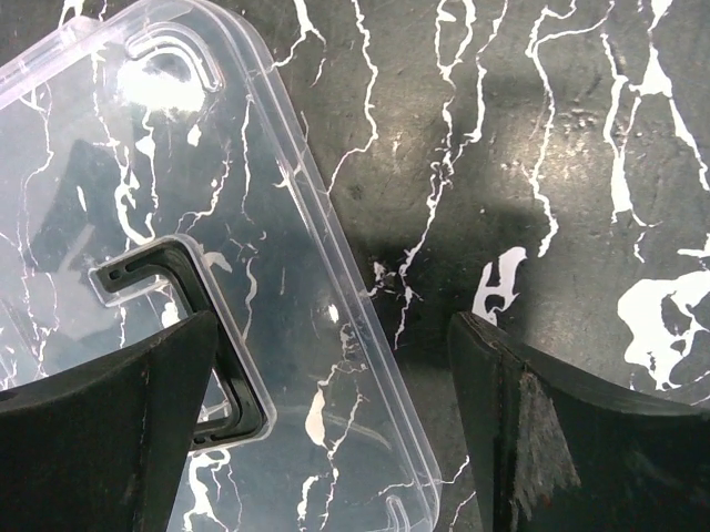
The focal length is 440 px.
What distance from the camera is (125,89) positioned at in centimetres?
16.1

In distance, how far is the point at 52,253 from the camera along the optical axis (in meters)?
0.19

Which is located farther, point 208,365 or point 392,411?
point 392,411

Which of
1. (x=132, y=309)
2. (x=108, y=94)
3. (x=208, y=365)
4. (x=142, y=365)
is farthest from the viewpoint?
(x=132, y=309)

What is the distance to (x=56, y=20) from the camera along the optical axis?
0.16 meters

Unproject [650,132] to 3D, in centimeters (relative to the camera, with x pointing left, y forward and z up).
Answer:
(-8.8, 12.9, 4.1)

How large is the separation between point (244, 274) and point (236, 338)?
28 mm

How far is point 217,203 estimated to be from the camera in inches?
6.50

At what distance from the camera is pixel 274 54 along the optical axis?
0.481 feet

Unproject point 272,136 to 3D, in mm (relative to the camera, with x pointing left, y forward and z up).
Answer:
(30, 154, 47)

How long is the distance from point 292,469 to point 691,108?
0.20 m

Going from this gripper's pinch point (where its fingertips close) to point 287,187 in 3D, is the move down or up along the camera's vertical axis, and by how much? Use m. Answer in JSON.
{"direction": "up", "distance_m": 0.046}

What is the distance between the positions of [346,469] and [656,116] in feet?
0.56

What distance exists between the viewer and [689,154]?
128 millimetres

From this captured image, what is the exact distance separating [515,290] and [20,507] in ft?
0.45

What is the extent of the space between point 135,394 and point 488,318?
0.371ft

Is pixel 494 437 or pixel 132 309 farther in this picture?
pixel 132 309

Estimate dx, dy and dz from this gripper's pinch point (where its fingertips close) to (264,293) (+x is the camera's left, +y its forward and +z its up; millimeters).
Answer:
(28, 21, 8)

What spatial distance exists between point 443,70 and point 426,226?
0.05 metres

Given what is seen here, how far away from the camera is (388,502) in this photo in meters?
0.18

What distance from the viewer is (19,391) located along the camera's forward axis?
0.08 m

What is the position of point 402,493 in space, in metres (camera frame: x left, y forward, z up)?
(-0.019, 0.182, -0.094)

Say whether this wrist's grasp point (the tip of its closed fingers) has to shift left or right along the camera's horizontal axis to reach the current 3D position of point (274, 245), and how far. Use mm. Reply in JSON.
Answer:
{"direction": "left", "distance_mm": 23}

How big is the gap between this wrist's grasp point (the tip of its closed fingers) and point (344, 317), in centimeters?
1.7

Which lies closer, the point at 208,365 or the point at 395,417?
the point at 208,365

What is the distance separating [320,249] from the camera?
0.16 meters

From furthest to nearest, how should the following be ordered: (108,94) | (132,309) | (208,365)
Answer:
(132,309) > (108,94) > (208,365)
